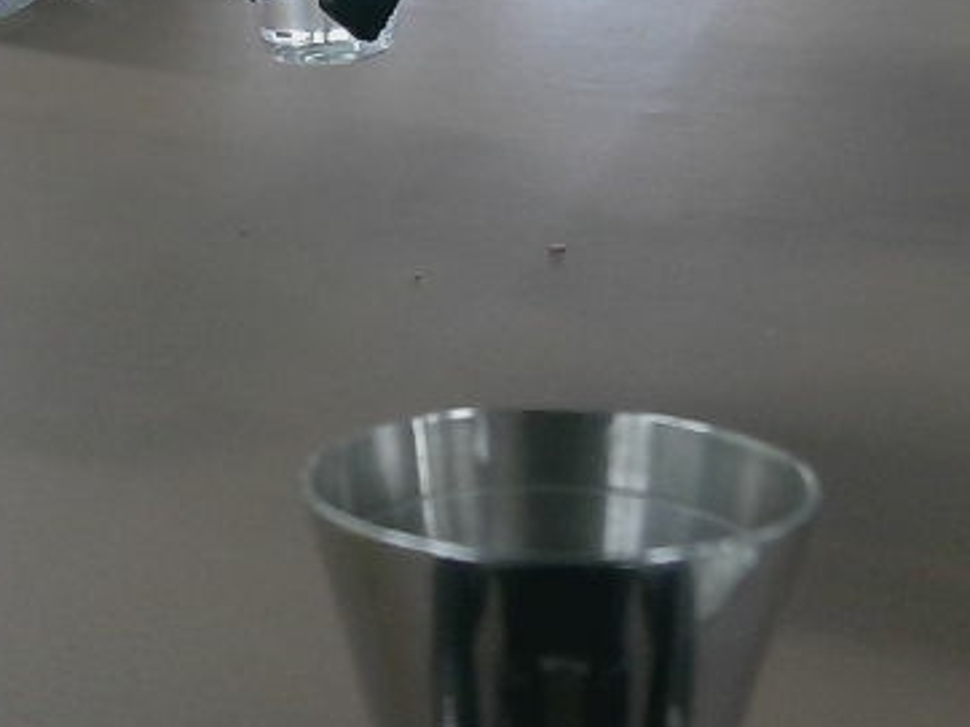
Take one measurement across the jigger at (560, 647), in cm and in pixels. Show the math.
True size ≈ 4.2 cm
Opposite edges: (352, 647), (762, 647)
Size in pixels = 762 - 352 = 410 px
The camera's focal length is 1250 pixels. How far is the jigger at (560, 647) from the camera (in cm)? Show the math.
Depth = focal length × true size / size in pixels = 1250 × 4.2 / 410 = 12.8 cm
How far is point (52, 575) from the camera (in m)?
0.381
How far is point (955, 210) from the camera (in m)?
0.610
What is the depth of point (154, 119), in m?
0.730
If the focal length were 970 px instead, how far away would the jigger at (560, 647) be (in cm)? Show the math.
Depth = focal length × true size / size in pixels = 970 × 4.2 / 410 = 9.9 cm
